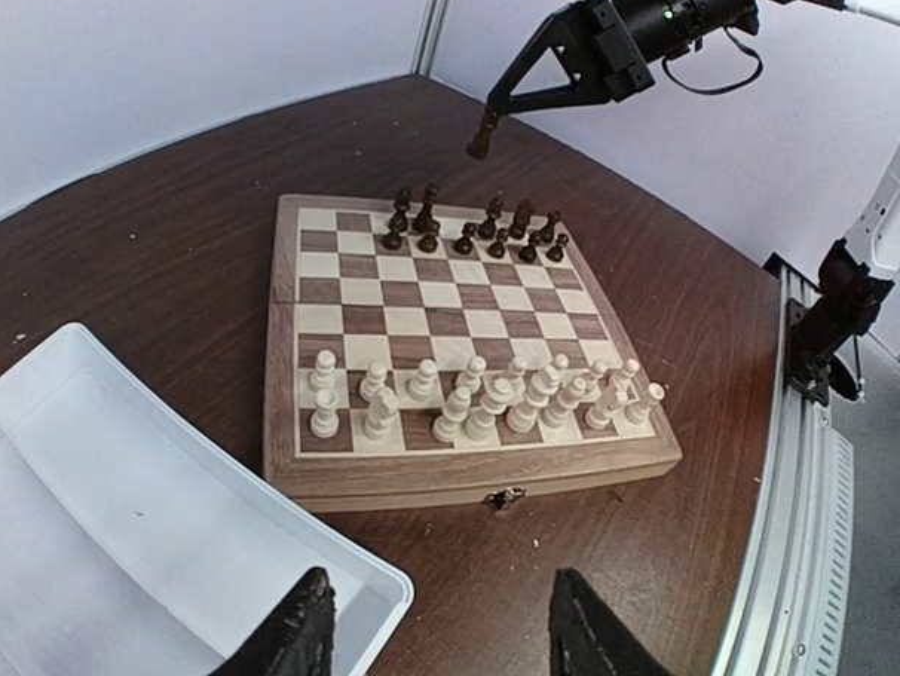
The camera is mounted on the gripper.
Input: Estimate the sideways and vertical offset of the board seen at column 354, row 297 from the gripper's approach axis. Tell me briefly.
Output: It's 6.6cm left and 3.8cm down.
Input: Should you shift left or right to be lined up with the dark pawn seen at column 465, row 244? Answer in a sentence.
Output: For alignment with the dark pawn seen at column 465, row 244, the direction of travel is right.
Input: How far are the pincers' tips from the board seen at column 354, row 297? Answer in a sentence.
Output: The Euclidean distance from the gripper fingertips to the board seen at column 354, row 297 is 28.7cm.
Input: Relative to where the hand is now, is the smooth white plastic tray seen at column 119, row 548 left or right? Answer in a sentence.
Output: From the hand's current position, the smooth white plastic tray seen at column 119, row 548 is to the left.
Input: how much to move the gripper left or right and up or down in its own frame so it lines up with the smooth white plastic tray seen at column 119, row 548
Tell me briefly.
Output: It's 17.8cm left and 11.2cm down in the gripper's frame.
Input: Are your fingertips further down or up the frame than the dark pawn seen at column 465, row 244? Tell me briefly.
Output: The fingertips are further down in the frame.
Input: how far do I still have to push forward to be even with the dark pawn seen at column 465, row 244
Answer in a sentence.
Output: The fingertips would come level with the dark pawn seen at column 465, row 244 after a forward move of 35.6cm.
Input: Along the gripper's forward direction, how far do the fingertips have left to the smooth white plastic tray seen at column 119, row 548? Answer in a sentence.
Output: To be level with the smooth white plastic tray seen at column 119, row 548, the gripper must still advance 8.7cm.
